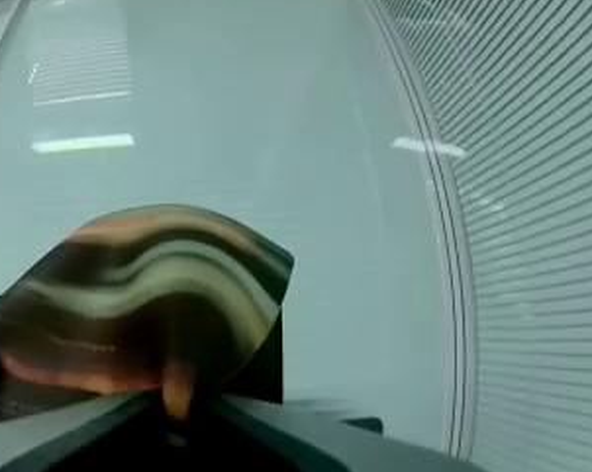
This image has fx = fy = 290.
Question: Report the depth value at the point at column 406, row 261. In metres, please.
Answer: About 0.729 metres.

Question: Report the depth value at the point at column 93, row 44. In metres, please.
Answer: About 0.698 metres.

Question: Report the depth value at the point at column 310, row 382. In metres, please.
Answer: About 0.601 metres.

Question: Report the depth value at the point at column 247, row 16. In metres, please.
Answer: About 0.844 metres.

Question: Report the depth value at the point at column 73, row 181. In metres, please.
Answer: About 0.578 metres.

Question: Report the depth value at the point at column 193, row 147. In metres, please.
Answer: About 0.675 metres.

